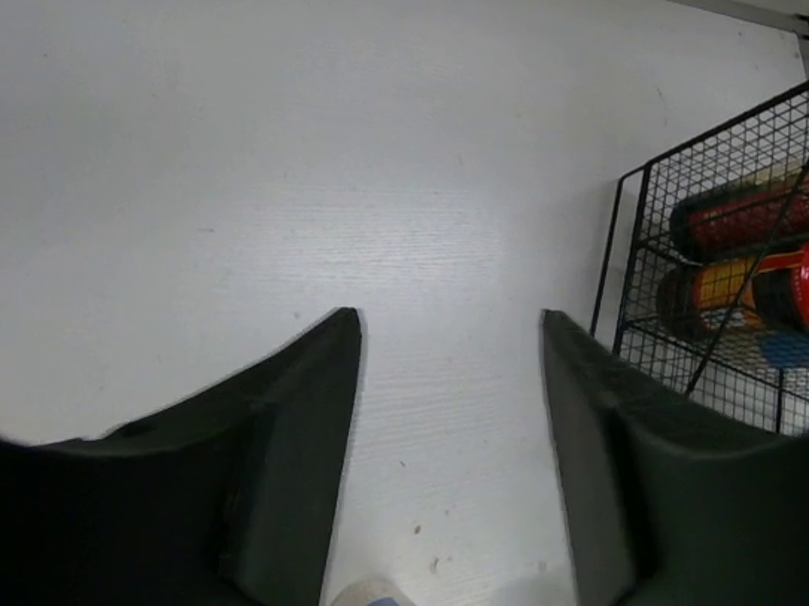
- sideways move to the red-lidded jar located at (802, 289): 22.3 centimeters to the right
- TCP to the red-lidded jar located at (802, 289) along tool axis: 14.1 centimeters
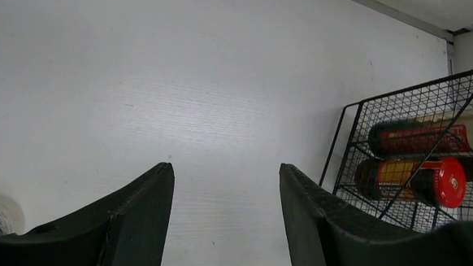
- sideways move to the red-lidded jar located at (437, 185): 25.2 centimeters to the right
- TCP to the red-lidded jar located at (437, 185) along tool axis: 11.4 centimeters
